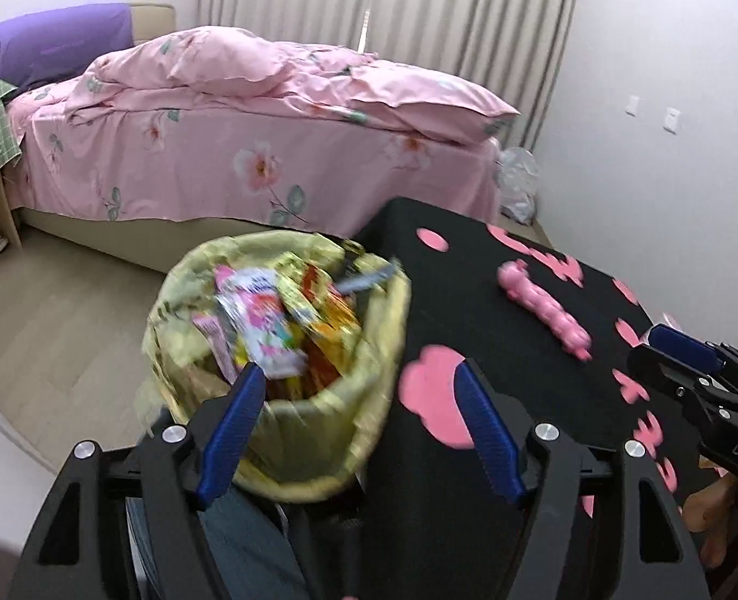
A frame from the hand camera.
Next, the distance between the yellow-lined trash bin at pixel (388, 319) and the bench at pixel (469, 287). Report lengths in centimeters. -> 12.2 cm.
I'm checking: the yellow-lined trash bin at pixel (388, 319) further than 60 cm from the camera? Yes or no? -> No.
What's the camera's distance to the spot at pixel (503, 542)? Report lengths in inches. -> 6.2 in.
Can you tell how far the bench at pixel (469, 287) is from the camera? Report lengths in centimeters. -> 35.7 cm.
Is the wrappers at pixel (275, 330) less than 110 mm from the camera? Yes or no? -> No.
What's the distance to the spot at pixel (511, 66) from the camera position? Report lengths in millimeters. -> 1720 mm.
